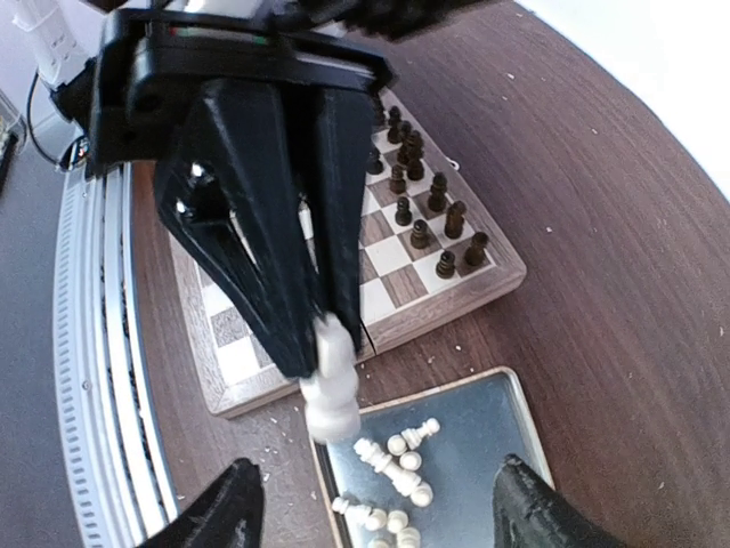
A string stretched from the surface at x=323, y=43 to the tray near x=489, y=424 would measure 27.8cm.
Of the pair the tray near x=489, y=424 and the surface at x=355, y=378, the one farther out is the tray near x=489, y=424.
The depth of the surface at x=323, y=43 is 10.9cm.
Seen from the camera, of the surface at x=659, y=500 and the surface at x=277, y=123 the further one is the surface at x=659, y=500.
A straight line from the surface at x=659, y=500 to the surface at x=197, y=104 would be 40.2cm long.
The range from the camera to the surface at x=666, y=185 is 36.6cm.
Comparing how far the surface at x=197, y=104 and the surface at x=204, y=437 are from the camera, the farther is the surface at x=204, y=437.
